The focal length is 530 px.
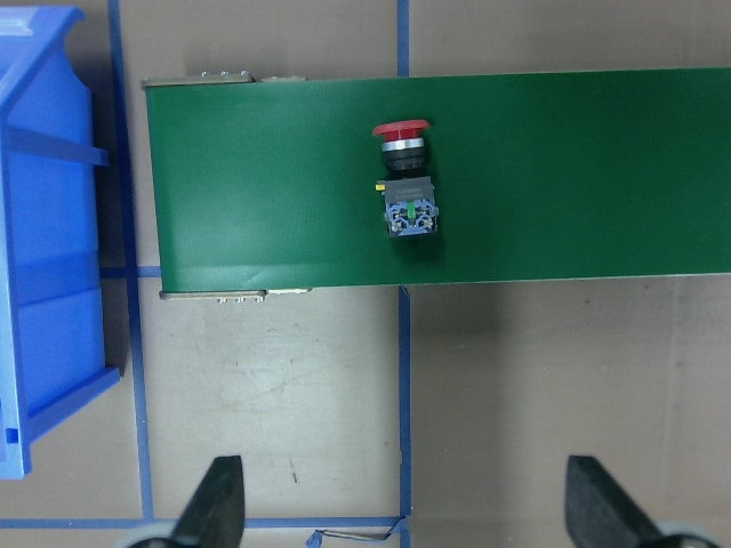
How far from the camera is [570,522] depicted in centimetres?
14.2

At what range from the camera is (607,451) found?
485 millimetres

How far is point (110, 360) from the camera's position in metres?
0.474

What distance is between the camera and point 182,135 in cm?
38.2

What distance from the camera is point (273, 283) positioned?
39.5cm

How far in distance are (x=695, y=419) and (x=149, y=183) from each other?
0.530 meters

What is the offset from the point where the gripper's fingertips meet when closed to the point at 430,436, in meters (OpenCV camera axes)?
(0.044, 0.089, 0.322)

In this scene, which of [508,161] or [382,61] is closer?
[508,161]

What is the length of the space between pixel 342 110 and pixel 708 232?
28.4cm

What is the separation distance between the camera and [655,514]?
1.614ft

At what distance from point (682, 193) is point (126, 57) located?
0.452 m

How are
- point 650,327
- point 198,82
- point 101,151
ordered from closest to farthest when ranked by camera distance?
point 198,82
point 101,151
point 650,327

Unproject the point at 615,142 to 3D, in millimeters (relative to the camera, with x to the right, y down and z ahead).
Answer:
(179, -97, 384)

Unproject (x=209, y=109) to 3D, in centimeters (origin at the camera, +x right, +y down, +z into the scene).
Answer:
(-11.4, -12.0, 37.9)

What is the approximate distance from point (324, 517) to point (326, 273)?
24.7 centimetres

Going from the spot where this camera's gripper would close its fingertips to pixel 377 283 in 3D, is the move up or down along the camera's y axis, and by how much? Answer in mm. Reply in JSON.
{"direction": "up", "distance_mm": 52}

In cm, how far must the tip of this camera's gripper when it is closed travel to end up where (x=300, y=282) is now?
24.8

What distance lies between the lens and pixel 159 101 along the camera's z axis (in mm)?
377

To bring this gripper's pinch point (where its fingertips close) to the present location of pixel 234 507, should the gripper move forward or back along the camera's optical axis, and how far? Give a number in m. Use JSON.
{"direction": "back", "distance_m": 0.024}

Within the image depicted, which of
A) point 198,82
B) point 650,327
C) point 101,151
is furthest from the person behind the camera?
point 650,327

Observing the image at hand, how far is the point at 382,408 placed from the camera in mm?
479

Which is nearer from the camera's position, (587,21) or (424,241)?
(424,241)

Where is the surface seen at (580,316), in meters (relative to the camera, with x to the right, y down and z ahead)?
(0.188, 0.036, 0.469)

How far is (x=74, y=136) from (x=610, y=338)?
47.7 cm

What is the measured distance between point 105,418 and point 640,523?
0.480 m

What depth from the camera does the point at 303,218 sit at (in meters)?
0.390

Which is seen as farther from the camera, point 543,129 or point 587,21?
point 587,21
